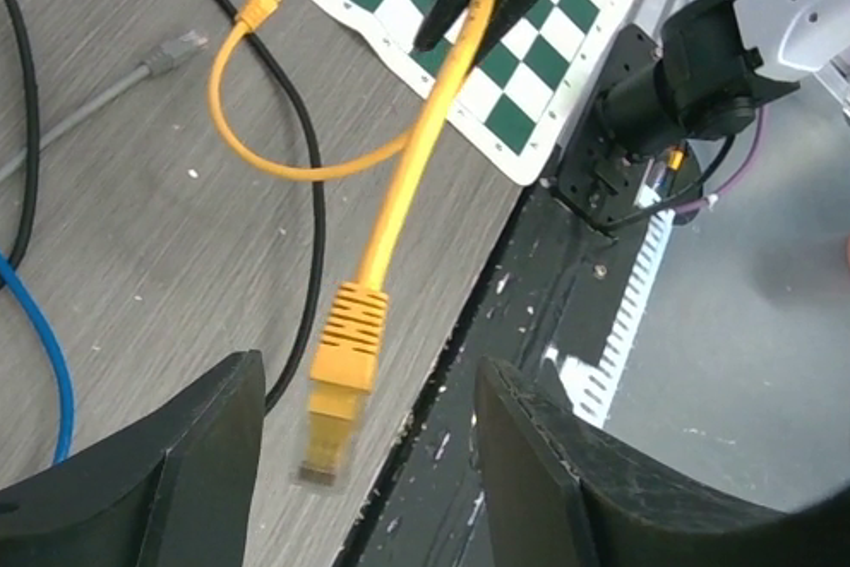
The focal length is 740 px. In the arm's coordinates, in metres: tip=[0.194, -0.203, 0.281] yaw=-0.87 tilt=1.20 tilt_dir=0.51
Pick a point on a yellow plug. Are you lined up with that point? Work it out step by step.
Yellow plug: pixel (345, 357)
Spot straight below the gripper: (358, 365)
Error right in the picture ≈ -0.002 m
Error up in the picture ≈ 0.002 m
Picture right, in the arm's axes = (cos(yaw), sin(yaw)) = (cos(-0.87), sin(-0.87)) = (0.645, -0.764)
Picture up, in the arm's axes = (-sin(yaw), cos(yaw)) = (0.764, 0.645)
Move = error right · picture right + error up · picture up = -0.002 · (0.645, -0.764) + 0.002 · (0.764, 0.645) = (0.000, 0.003) m
New position = tip + move = (0.194, -0.203) + (0.000, 0.003) = (0.194, -0.200) m
Length of the move = √(0.000² + 0.003²) = 0.003 m
Lined up (within 0.02 m)? 0.003 < 0.02, so yes
